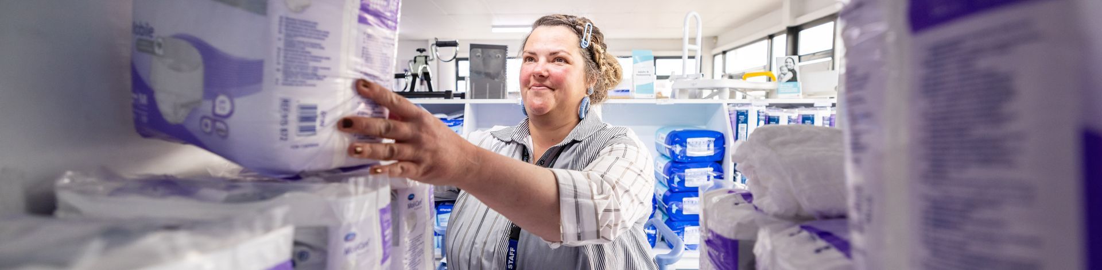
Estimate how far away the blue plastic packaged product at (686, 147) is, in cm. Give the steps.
Opposite edges: (655, 143), (725, 145)
Physical size ≈ 38.1 cm
Size in pixels = √((725 − 655)² + (145 − 143)²) = 70 px
Focal length ≈ 440 px
Distance = focal length × physical size / size in pixels = 440 × 38.1 / 70 = 239.5 cm
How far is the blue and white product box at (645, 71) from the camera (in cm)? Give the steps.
Opposite edges: (643, 49), (644, 98)
Physical size ≈ 29.4 cm
Size in pixels = √((644 − 643)² + (98 − 49)²) = 49 px
Distance = focal length × physical size / size in pixels = 440 × 29.4 / 49 = 264.0 cm
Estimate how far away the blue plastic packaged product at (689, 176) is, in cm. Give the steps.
Opposite edges: (655, 170), (723, 177)
Physical size ≈ 38.7 cm
Size in pixels = √((723 − 655)² + (177 − 170)²) = 68 px
Distance = focal length × physical size / size in pixels = 440 × 38.7 / 68 = 250.4 cm
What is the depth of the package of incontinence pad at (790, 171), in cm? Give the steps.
Opposite edges: (732, 160), (844, 160)
Physical size ≈ 10.4 cm
Size in pixels = 844 − 732 = 112 px
Distance = focal length × physical size / size in pixels = 440 × 10.4 / 112 = 40.9 cm
